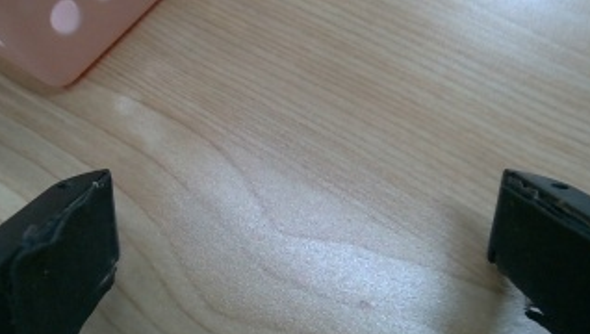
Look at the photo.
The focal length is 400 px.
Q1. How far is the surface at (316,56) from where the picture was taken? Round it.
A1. Approximately 5 inches.

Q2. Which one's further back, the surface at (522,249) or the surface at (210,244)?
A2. The surface at (210,244).

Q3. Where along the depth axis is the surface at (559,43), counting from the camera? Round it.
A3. Approximately 5 inches.

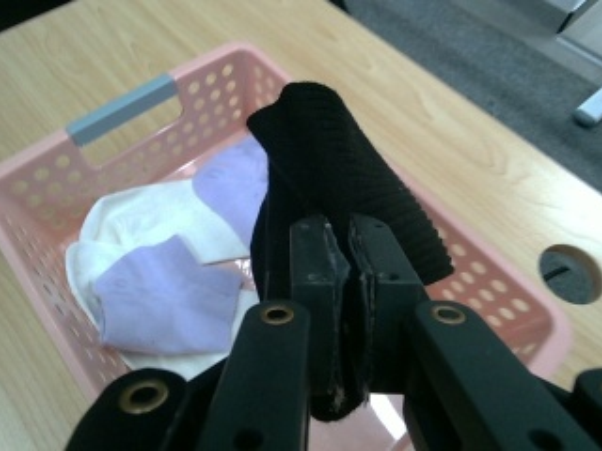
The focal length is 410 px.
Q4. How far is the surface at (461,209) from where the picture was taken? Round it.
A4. Approximately 13 inches.

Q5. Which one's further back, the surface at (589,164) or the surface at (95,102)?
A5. The surface at (589,164).

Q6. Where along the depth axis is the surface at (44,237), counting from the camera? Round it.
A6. Approximately 12 inches.

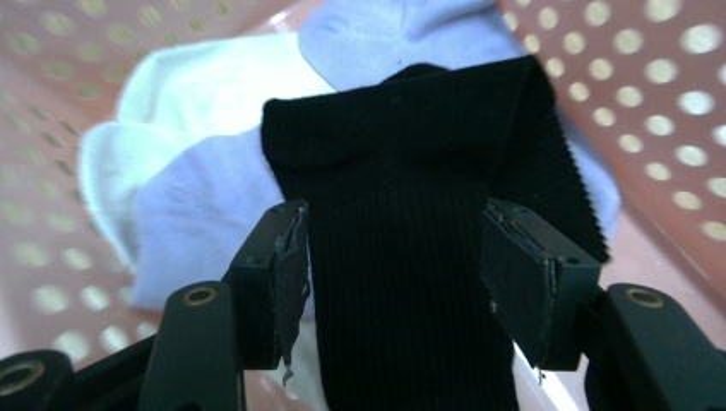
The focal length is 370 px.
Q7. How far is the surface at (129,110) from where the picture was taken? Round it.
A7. Approximately 7 inches.

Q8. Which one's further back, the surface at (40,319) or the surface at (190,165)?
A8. The surface at (190,165).

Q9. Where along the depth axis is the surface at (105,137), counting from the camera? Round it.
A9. Approximately 6 inches.

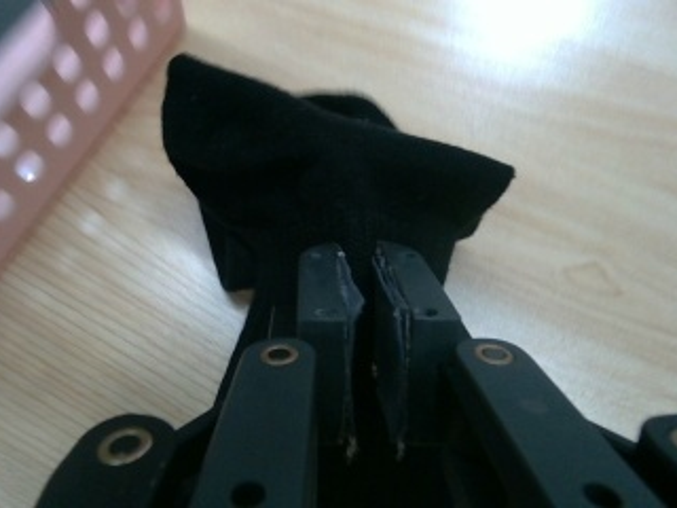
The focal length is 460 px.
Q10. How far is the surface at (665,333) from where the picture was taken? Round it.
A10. Approximately 7 inches.

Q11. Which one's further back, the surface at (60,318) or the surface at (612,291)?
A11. The surface at (612,291).

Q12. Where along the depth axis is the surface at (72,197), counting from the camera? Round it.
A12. Approximately 6 inches.

